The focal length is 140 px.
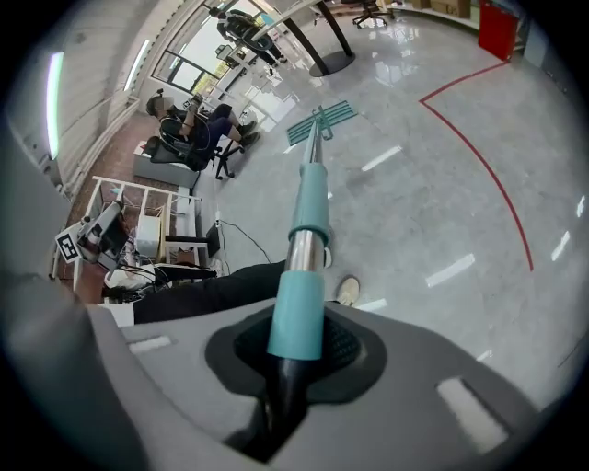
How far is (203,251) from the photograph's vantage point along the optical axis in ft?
5.842

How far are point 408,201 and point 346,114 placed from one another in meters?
0.478

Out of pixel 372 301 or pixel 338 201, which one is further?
pixel 338 201

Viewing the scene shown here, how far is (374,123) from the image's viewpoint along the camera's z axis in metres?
0.650

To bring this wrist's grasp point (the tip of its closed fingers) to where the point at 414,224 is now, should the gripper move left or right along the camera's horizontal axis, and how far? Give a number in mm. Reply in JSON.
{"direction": "right", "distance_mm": 550}

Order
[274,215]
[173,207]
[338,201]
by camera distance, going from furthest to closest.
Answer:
[173,207] → [274,215] → [338,201]

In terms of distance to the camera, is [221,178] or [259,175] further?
[221,178]

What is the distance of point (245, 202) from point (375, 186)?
1.128 meters

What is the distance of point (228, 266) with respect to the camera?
137.8cm

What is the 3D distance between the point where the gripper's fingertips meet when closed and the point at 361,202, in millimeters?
714

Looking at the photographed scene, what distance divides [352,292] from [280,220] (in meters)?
0.679

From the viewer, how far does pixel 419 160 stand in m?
0.522

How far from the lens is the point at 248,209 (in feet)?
4.116

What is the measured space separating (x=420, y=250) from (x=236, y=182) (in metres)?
1.687

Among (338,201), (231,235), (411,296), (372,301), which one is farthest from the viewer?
(231,235)

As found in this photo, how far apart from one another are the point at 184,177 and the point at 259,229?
102.65 inches

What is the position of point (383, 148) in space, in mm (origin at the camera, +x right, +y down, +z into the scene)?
(467, -477, 627)

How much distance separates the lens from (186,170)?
2182 mm

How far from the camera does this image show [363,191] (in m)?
0.687

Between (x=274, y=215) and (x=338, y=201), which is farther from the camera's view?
(x=274, y=215)

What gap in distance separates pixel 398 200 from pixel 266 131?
1.399m

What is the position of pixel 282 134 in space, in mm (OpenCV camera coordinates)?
(-153, -903, 1091)

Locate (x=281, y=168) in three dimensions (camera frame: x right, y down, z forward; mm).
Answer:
(-144, -531, 1053)

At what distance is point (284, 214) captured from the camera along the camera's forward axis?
3.245ft

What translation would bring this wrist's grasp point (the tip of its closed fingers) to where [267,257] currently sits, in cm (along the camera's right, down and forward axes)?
(-23.9, 12.4, 95.0)

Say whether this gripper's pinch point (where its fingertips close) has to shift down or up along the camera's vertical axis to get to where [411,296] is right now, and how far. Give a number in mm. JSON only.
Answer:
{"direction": "down", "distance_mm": 243}

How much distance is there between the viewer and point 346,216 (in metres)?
0.736
